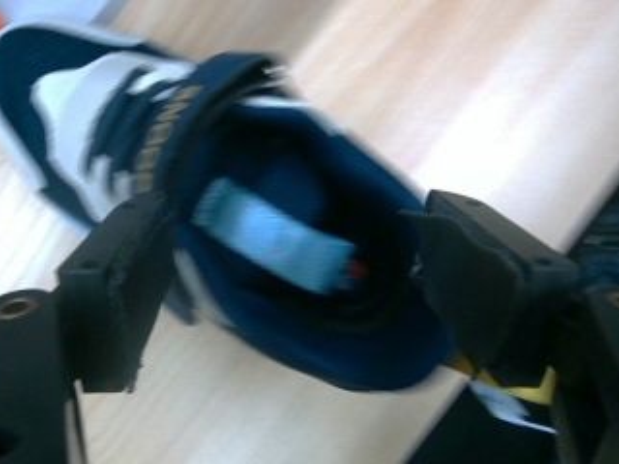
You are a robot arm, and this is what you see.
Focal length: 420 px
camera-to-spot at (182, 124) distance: 12 centimetres
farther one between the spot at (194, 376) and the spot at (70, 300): the spot at (194, 376)
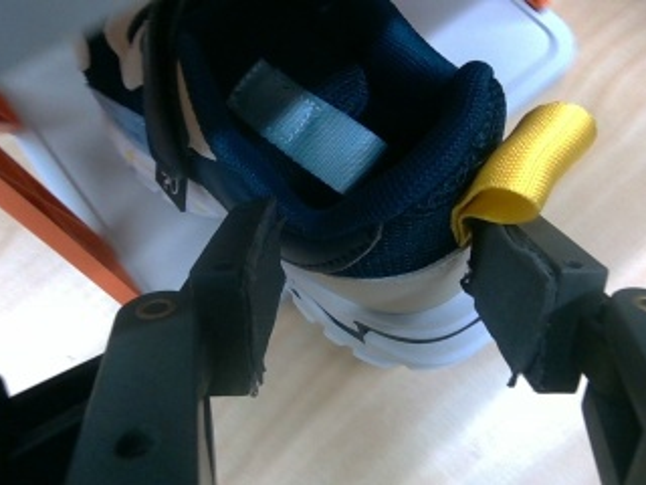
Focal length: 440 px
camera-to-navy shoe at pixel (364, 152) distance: 12 centimetres
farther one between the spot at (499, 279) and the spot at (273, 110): the spot at (273, 110)
